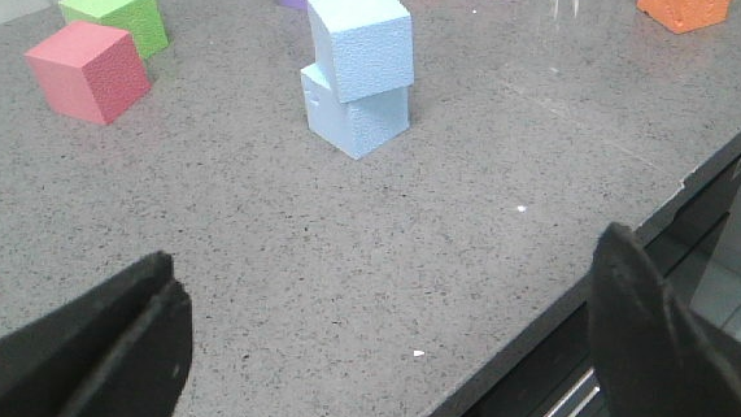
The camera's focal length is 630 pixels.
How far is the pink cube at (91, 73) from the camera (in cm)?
54.7
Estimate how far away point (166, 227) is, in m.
0.460
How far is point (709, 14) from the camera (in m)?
0.627
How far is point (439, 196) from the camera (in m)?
0.473
